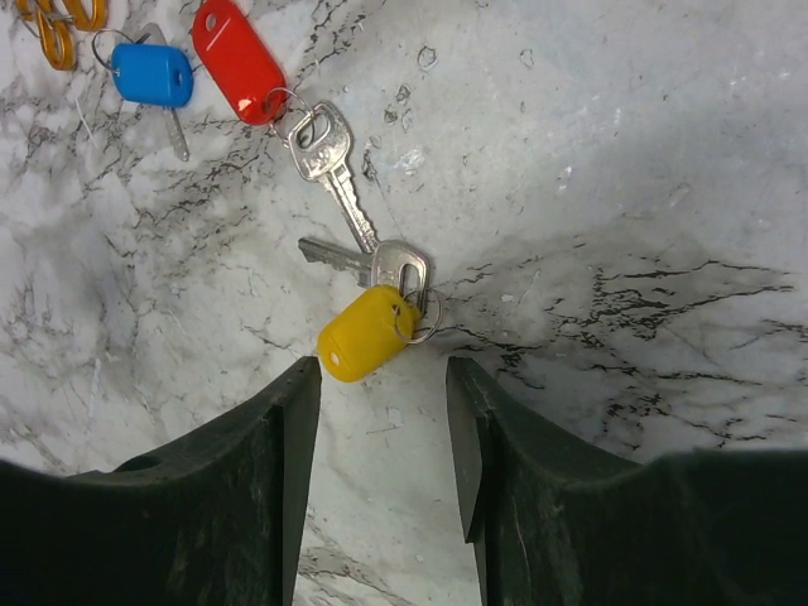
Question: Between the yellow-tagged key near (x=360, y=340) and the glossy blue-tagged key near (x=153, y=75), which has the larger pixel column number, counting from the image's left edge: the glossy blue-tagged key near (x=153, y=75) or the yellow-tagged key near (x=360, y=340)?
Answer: The yellow-tagged key.

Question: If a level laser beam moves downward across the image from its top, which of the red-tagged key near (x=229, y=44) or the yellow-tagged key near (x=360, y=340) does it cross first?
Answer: The red-tagged key.

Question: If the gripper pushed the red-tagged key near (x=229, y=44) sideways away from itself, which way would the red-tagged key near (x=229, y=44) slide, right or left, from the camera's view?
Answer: Left.

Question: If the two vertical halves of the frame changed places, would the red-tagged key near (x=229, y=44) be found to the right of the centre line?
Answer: Yes.

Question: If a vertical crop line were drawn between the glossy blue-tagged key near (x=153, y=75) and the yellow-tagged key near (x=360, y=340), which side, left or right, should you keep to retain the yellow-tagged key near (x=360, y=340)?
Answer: Right.

